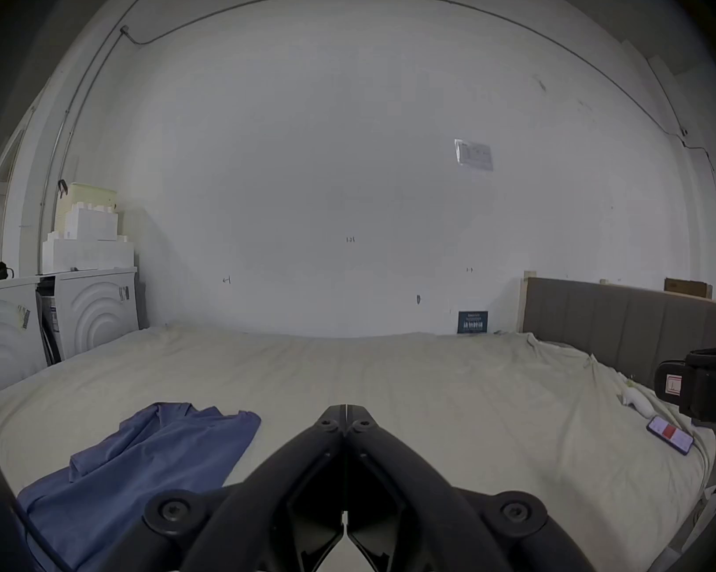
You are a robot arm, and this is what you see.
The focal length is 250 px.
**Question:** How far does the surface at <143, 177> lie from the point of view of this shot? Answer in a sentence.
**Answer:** I'd say 1.117 metres.

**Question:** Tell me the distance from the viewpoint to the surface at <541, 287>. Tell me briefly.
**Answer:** Approximately 0.986 metres.

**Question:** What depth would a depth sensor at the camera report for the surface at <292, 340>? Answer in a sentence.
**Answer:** The camera is 1.037 metres from the surface at <292, 340>.

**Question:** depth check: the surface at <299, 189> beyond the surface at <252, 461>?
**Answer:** Yes.

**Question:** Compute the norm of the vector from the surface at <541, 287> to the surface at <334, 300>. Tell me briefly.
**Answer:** Looks like 1.012 metres.

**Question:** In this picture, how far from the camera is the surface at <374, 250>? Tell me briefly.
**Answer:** Depth: 1.182 metres.

